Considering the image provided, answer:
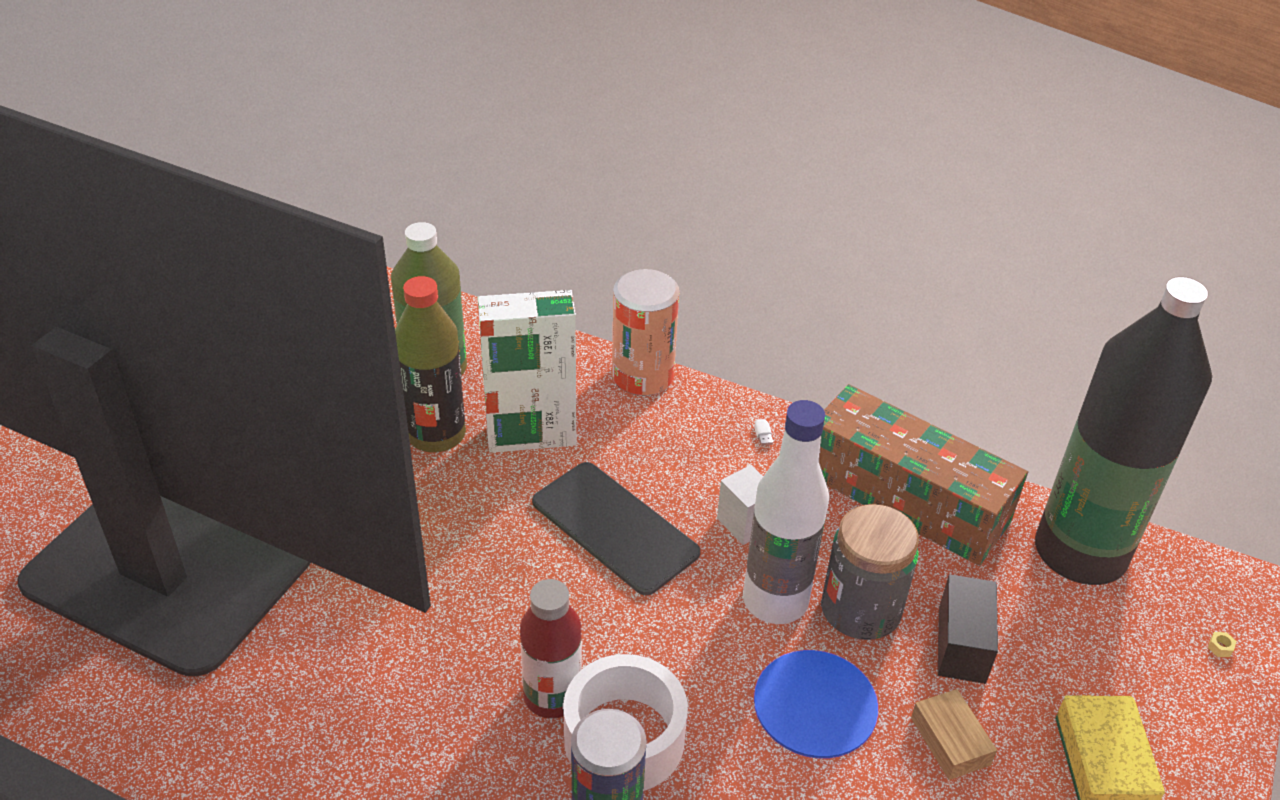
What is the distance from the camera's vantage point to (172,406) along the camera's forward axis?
98.9 cm

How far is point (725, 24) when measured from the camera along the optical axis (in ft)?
10.709

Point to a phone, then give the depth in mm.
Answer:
[616,528], 1218 mm

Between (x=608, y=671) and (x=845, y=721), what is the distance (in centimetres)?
20.2

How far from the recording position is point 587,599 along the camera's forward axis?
1.167 meters

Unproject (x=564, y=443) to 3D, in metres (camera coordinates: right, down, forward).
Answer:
(-0.075, 0.043, 1.302)

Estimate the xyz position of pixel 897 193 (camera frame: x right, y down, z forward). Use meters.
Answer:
(0.543, -0.435, 2.743)

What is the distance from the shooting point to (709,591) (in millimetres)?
1178

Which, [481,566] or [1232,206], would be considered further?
[1232,206]

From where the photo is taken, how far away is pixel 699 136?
9.456 ft

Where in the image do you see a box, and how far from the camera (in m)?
(919,473), 1.192 m

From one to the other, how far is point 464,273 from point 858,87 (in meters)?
1.128

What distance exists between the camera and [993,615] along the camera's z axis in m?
1.108

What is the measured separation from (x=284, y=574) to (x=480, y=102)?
77.87 inches

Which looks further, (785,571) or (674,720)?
(785,571)

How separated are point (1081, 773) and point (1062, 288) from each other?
1650mm

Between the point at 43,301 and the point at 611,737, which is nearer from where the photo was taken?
the point at 611,737

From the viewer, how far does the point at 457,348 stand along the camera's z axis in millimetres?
1234

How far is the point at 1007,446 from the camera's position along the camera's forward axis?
2.204 metres
